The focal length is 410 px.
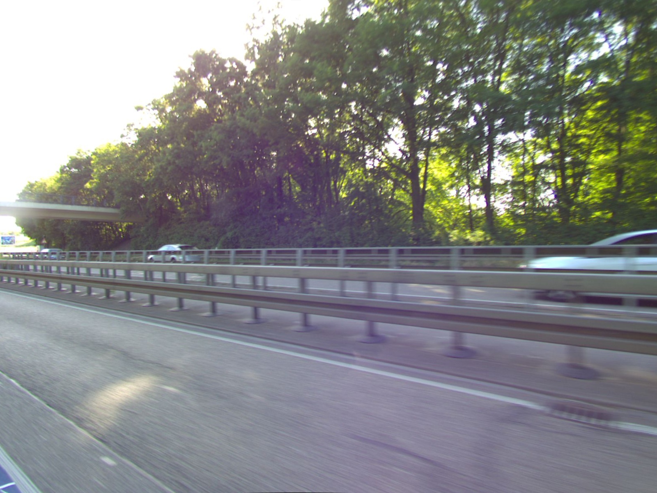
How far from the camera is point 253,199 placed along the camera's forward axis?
106ft

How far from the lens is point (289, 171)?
32943 millimetres

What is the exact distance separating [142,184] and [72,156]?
61.9 feet

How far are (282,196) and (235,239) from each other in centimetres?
577

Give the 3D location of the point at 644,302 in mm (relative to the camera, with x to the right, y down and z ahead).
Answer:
(4740, 815, 6541)

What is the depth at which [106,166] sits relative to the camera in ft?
135

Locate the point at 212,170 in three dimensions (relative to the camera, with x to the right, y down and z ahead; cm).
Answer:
(-960, -610, 3325)

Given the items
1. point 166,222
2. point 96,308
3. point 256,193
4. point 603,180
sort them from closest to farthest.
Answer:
point 96,308, point 603,180, point 256,193, point 166,222

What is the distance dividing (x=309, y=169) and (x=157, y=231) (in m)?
20.2

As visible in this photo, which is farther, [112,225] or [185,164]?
[112,225]

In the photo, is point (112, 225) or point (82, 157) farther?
point (112, 225)

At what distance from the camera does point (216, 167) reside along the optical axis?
31321 mm

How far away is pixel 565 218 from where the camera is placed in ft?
69.0

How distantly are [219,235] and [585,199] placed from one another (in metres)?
27.0

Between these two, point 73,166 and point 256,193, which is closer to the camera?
point 256,193

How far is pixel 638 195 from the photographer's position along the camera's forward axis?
20.1 meters

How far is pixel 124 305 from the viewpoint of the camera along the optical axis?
1056 centimetres

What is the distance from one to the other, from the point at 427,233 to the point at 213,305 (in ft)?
60.7

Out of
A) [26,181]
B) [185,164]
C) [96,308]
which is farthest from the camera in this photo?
[26,181]

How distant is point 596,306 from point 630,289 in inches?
162

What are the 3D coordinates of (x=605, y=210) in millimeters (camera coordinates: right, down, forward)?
(12434, -1574, 19489)

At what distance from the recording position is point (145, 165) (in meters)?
40.2

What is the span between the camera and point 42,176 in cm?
7129
